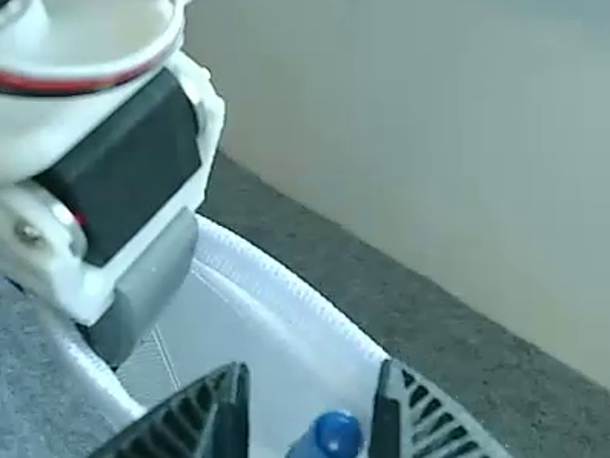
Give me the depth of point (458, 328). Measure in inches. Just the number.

18.7

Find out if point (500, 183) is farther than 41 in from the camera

no

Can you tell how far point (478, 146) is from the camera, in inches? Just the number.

18.4

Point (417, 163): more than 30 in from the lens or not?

no

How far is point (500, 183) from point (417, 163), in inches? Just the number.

2.6

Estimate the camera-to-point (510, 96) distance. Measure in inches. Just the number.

17.4

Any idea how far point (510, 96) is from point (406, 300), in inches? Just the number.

6.1

